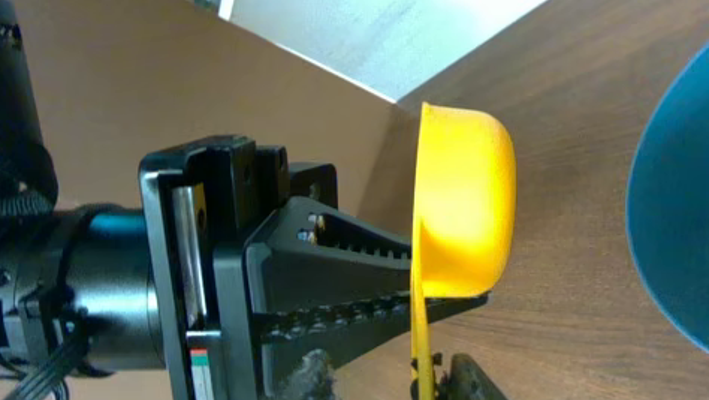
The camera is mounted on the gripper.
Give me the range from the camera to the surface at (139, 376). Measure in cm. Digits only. 80.2
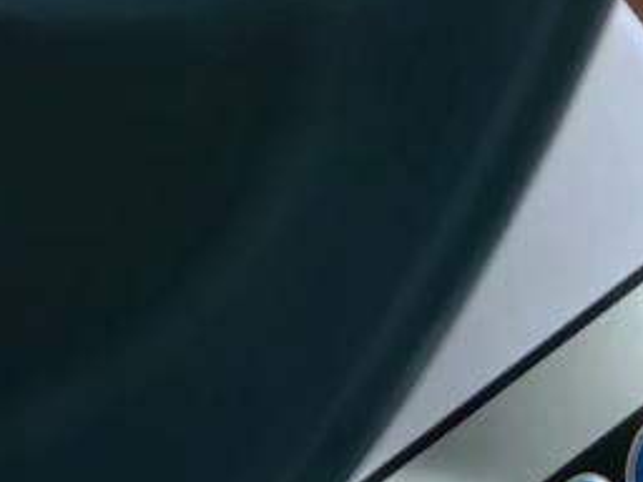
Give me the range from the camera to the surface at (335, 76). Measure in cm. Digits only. 11.2
